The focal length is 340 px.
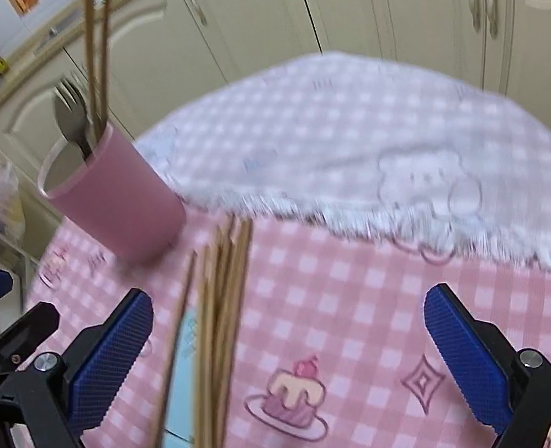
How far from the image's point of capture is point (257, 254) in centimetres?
25.3

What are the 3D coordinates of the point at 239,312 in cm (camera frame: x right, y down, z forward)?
(-2.5, 6.2, 23.2)

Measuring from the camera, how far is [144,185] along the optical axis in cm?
25.2

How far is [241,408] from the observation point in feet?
0.65

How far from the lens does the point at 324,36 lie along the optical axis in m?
1.22

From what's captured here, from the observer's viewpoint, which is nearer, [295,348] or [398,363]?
[398,363]

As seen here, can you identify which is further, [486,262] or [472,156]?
[472,156]

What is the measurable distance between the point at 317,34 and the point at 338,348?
4.547ft

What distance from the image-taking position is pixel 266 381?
0.20 meters

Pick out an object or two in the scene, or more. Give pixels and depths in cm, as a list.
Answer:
- white towel (370, 151): 26.4 cm
- cup (120, 200): 23.4 cm
- fork (71, 117): 19.2 cm
- knife (179, 411): 19.5 cm

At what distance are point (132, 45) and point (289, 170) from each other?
1.01m

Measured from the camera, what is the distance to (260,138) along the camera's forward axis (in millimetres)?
316

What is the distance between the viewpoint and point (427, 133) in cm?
25.2

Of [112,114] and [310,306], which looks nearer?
[310,306]

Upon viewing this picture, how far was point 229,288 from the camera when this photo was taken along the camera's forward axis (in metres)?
0.24

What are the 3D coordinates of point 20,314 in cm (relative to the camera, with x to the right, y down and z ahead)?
(-80.7, 30.6, 83.4)

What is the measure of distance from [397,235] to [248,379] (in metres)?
0.14

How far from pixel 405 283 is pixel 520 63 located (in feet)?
2.16
